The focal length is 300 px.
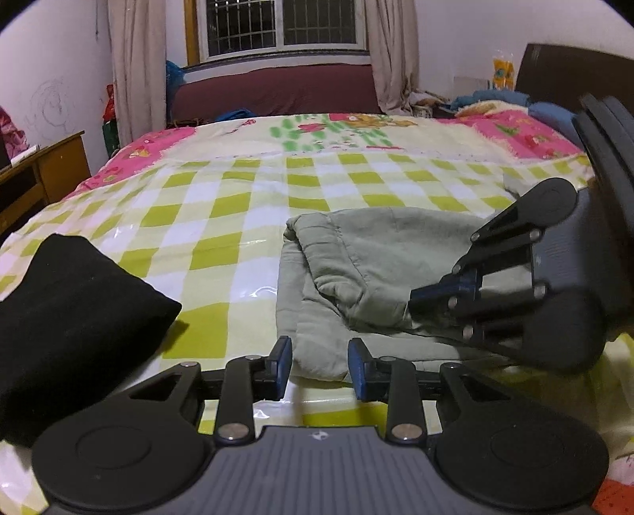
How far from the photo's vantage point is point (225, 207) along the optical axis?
39.2 centimetres

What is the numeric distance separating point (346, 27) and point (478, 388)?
272.5cm

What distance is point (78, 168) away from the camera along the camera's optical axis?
101.3cm

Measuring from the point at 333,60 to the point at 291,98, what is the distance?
19.41 inches

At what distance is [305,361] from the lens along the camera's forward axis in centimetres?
17.3

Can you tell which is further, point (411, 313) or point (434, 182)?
point (434, 182)

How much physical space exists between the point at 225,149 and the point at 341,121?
51.8cm

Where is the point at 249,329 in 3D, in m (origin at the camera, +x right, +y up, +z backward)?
(-0.056, -0.043, -0.227)

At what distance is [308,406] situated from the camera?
0.173 metres

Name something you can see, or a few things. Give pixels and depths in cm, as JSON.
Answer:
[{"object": "bed", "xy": [246, 222], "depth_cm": 35.3}]

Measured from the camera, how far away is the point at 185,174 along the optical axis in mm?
483

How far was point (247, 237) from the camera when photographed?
0.326 metres

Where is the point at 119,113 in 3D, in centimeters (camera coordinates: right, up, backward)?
(-157.2, 127.0, -165.4)

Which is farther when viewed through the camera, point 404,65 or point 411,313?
point 404,65

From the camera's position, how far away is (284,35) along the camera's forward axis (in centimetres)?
183.3

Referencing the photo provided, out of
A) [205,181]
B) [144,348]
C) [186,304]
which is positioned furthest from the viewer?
[205,181]

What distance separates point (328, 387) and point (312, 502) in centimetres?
14.2

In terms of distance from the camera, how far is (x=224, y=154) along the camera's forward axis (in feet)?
2.144
